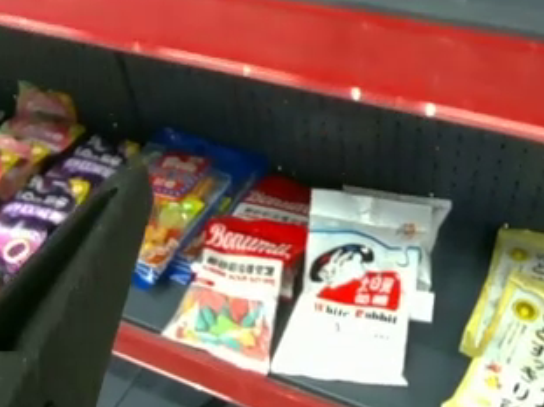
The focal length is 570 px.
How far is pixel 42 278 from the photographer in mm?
96

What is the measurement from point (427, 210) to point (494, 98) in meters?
0.419

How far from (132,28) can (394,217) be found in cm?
41.4

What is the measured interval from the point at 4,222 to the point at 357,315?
0.478m

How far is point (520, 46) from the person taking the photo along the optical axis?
235 mm

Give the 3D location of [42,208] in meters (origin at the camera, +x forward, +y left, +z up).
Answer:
(0.792, 0.297, -0.007)

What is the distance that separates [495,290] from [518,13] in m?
0.442

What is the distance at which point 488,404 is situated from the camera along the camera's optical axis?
526 millimetres

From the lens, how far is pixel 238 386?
0.616 m

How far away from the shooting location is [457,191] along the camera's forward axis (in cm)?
70.0

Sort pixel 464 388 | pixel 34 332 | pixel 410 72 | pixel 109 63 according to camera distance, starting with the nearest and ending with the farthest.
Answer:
pixel 34 332, pixel 410 72, pixel 464 388, pixel 109 63

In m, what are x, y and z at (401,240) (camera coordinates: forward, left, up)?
(0.643, -0.148, -0.042)

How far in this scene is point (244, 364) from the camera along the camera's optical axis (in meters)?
0.607

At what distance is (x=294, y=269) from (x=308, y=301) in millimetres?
48

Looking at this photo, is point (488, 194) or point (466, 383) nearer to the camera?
point (466, 383)

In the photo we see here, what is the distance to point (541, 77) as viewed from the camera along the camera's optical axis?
0.236 metres

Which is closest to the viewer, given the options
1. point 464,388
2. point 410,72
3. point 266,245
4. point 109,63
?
point 410,72

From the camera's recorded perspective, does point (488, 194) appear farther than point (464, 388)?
Yes

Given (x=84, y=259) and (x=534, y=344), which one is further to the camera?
(x=534, y=344)

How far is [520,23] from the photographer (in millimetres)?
236

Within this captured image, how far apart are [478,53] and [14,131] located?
83.5 cm

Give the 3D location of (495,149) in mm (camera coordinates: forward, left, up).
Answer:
(639, -257, 61)

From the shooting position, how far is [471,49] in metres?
0.245
